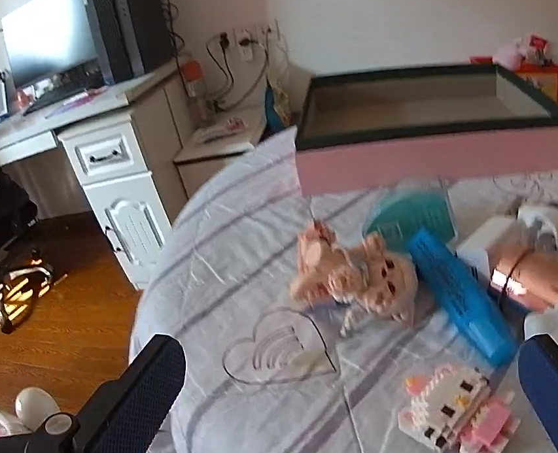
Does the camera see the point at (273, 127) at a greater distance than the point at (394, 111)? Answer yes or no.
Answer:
Yes.
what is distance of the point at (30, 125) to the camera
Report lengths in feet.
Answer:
4.0
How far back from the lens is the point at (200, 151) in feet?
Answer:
4.4
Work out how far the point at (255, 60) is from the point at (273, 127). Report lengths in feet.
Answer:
1.0
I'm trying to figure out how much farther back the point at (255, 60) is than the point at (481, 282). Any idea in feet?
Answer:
4.0
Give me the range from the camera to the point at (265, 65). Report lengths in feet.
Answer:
4.8
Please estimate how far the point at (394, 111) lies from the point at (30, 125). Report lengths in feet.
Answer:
4.2
